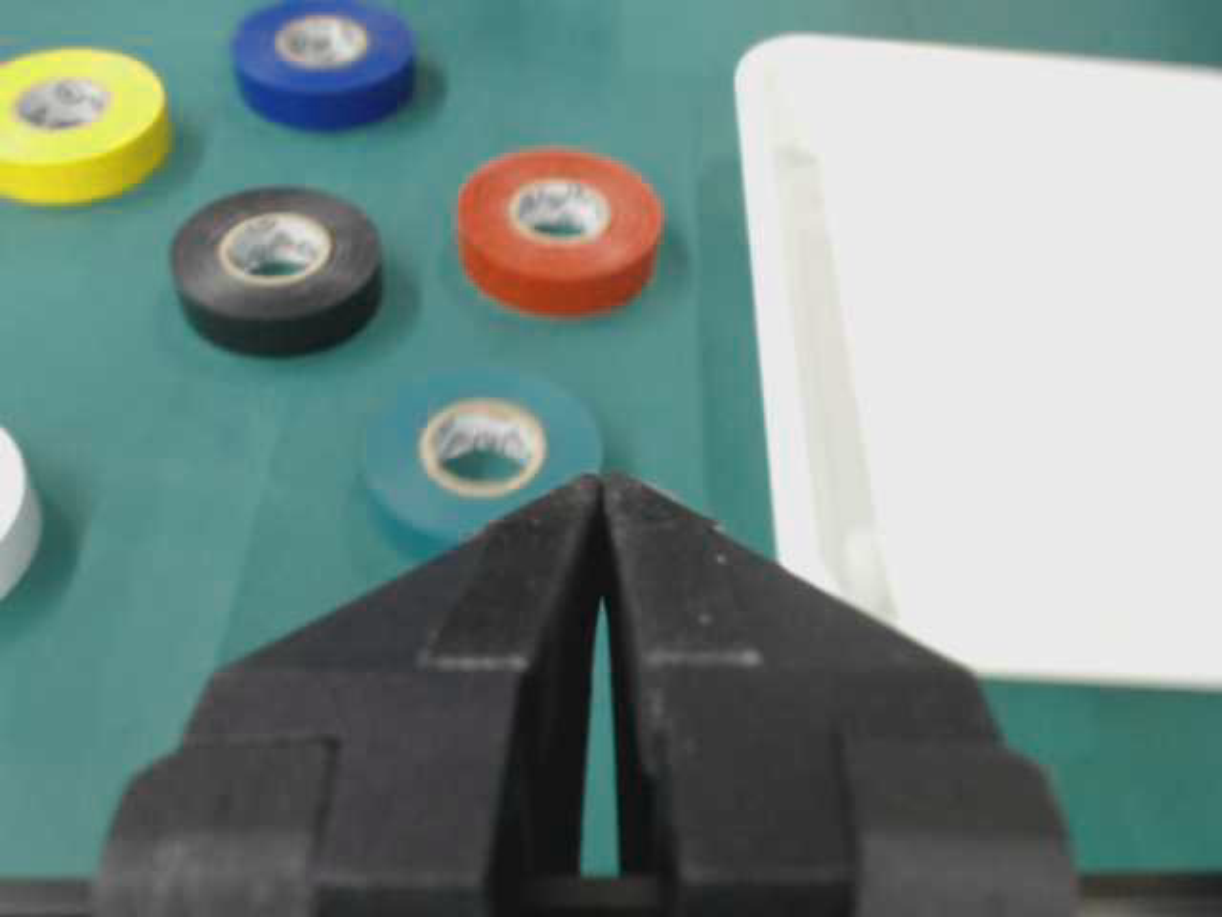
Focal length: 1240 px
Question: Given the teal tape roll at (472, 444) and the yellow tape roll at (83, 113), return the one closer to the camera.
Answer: The teal tape roll, I think.

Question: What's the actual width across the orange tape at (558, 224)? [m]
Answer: Approximately 0.072 metres.

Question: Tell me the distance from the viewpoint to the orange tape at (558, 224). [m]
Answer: 0.468 metres.

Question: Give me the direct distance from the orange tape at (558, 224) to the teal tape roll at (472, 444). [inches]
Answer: Roughly 4.7 inches.

